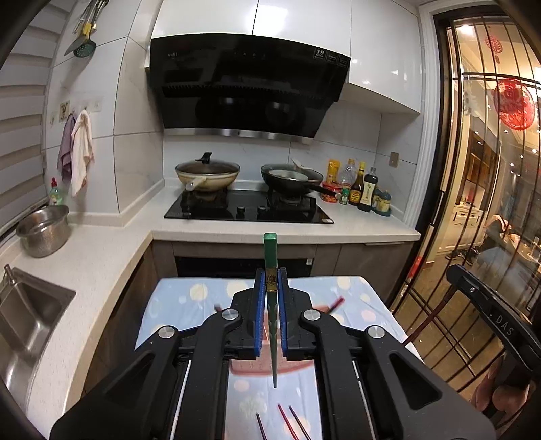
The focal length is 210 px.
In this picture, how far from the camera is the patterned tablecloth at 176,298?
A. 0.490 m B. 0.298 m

A. 0.490 m

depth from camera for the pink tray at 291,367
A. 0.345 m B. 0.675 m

A. 0.345 m

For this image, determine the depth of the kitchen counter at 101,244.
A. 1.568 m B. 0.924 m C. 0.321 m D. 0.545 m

D. 0.545 m

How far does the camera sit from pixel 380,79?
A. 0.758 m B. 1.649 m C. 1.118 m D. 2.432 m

A. 0.758 m

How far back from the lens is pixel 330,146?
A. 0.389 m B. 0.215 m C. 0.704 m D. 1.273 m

D. 1.273 m

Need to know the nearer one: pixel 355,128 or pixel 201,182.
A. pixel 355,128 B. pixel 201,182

B. pixel 201,182

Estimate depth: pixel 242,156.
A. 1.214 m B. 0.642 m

A. 1.214 m

